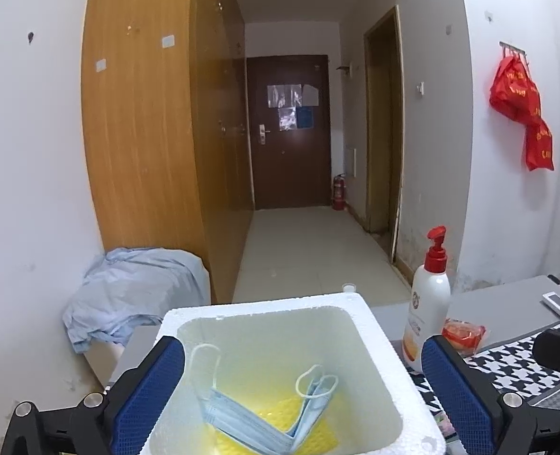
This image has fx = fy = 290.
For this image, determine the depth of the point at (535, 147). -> 40.0 in
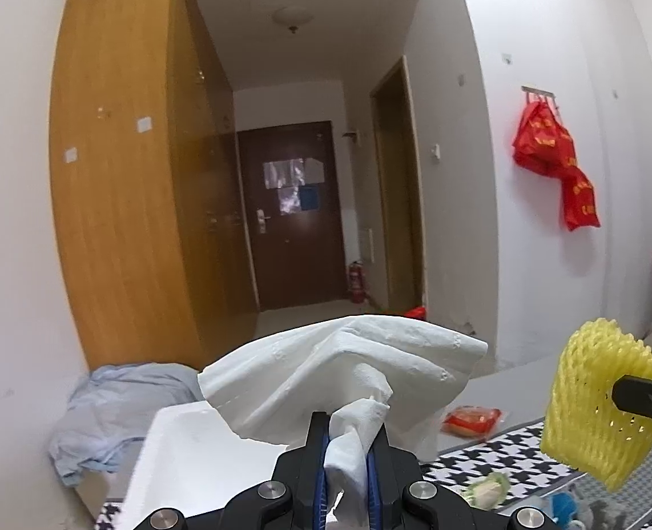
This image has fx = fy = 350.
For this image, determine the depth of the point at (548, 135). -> 46.4 in
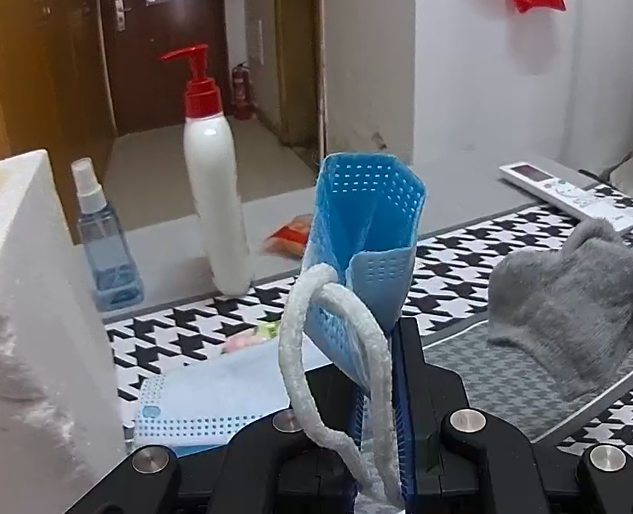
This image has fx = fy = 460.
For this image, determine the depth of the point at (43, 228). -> 8.3 in
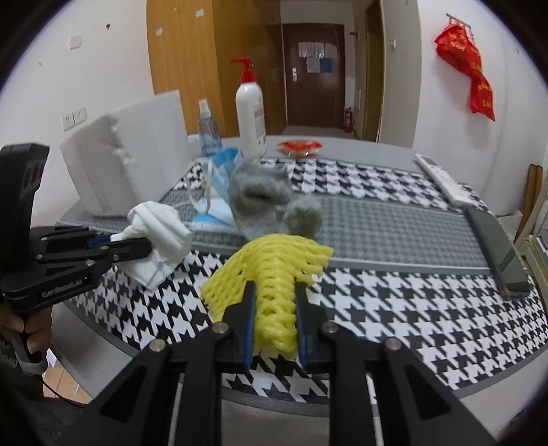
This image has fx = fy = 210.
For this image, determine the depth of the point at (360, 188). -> 11.0 in
